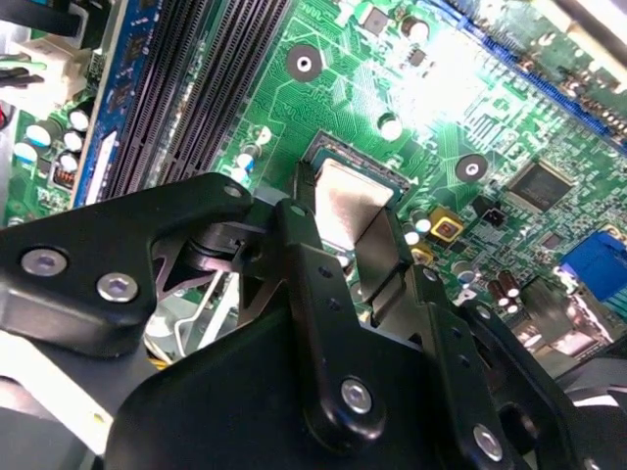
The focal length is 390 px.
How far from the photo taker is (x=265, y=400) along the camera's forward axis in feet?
0.208

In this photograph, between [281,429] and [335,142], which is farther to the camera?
[335,142]

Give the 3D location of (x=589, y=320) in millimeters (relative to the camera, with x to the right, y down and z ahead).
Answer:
(118, 38, 163)

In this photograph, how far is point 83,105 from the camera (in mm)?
128

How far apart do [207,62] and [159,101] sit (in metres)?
0.021

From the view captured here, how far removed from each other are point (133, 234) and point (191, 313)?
0.129 meters

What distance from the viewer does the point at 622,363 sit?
0.127 metres

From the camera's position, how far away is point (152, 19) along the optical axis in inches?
4.36

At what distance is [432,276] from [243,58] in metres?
0.094

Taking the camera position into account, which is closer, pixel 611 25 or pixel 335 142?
pixel 611 25

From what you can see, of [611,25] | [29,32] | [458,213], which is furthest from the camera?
[458,213]

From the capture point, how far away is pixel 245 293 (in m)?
0.109

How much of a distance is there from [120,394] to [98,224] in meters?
0.034

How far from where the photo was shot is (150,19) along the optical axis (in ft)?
0.357

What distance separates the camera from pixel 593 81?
0.075 meters

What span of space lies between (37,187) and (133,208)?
10.1cm

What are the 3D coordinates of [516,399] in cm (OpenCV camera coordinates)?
(5.6, 4.6, 10.5)

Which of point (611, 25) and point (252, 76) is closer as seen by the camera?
point (611, 25)

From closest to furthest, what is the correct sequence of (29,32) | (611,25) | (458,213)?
1. (611,25)
2. (29,32)
3. (458,213)

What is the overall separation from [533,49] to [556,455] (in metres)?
0.094

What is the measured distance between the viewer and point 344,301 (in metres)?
0.086

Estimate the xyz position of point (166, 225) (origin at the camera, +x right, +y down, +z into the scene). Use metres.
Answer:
(-0.033, -0.001, 0.087)

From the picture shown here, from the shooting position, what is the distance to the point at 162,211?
9.0 cm
